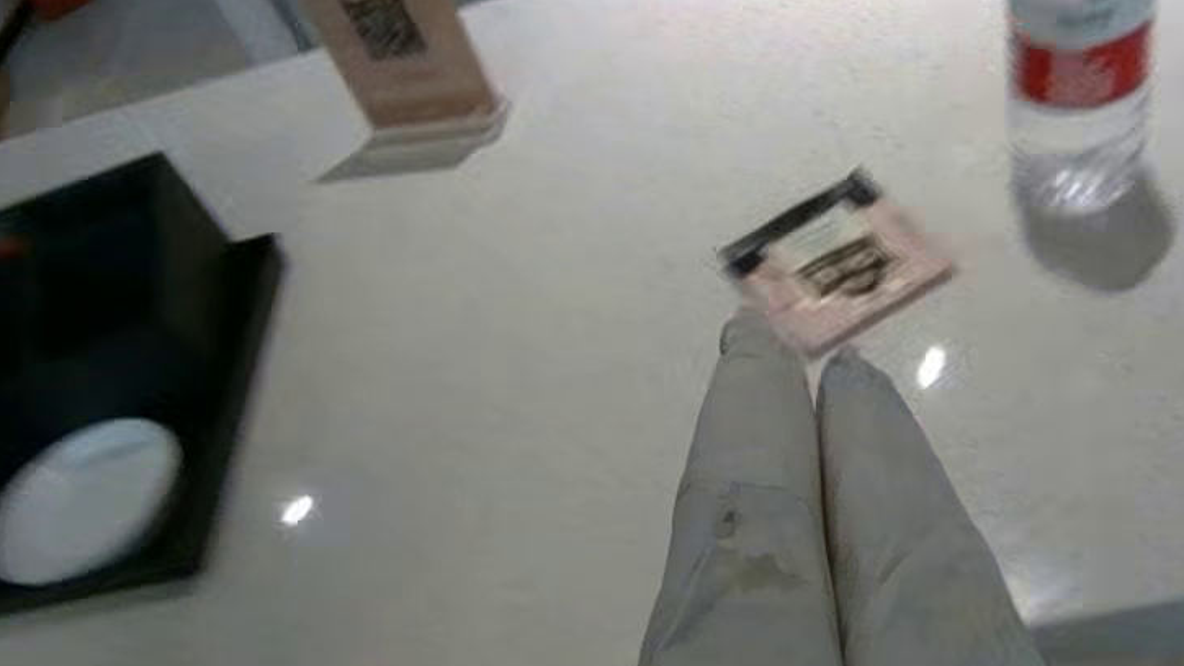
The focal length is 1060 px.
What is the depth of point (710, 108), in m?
0.650
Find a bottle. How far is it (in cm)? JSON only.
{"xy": [1076, 171], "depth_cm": 50.5}
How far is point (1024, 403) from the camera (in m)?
0.465
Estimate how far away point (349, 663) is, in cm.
46.7
